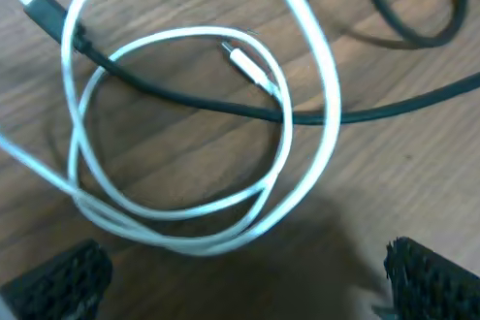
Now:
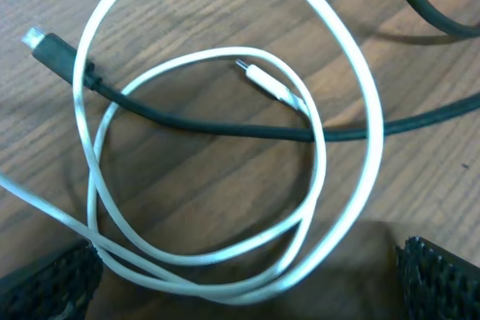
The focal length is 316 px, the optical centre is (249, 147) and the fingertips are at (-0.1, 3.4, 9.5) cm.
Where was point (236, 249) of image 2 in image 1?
[205, 208]
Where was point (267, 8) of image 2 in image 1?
out of view
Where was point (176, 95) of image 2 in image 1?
[162, 66]
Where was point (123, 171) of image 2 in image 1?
[106, 132]
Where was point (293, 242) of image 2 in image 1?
[254, 207]
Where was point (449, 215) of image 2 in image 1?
[388, 196]
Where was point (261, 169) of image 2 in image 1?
[235, 142]
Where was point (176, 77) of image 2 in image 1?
[162, 49]
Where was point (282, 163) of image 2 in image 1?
[254, 139]
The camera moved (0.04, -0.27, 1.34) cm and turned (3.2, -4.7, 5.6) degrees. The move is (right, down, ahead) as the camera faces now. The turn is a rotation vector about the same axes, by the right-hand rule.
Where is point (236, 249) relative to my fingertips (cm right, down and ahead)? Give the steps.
Same point in image 1: (205, 208)
Lens distortion: small
With the camera's turn undone = (205, 208) rotated by (-3.2, 4.7, -5.6) degrees = (238, 229)
Parallax in y = 229 - 249 = -20 px
Pixels from centre = 229 - 147 = 82 px
Depth = (focal length · move down - pixels from centre · move ahead) / parallax = (316 · (-0.27) - 82 · 1.34) / (-20) = (-85.32 - 109.88) / (-20) = -195.2 / (-20) = 9.8 cm
Right of the camera = (x - centre x) · depth / focal length = (236 - 249) · 9.8 / 316 = -0.4 cm
Down from the camera = (y - centre y) · depth / focal length = (249 - 147) · 9.8 / 316 = 3.2 cm
Offset = (right, down, depth) - fingertips = (-0.4, 3.2, 9.8) - (-0.1, 3.4, 9.5) = (-0.3, -0.2, 0.3) cm
If I closed now, would that point be between the fingertips? yes
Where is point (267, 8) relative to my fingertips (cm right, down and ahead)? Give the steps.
Same point in image 1: out of view, so can't triangulate
Depth ≈ 15.1 cm
Right of the camera = (x - centre x) · depth / focal length = (267 - 249) · 15.1 / 316 = 0.9 cm
Down from the camera = (y - centre y) · depth / focal length = (8 - 147) · 15.1 / 316 = -6.6 cm
Offset = (right, down, depth) - fingertips = (0.9, -6.6, 15.1) - (-0.1, 3.4, 9.5) = (1.0, -10.0, 5.6) cm
If I closed now, would that point be between the fingertips? no
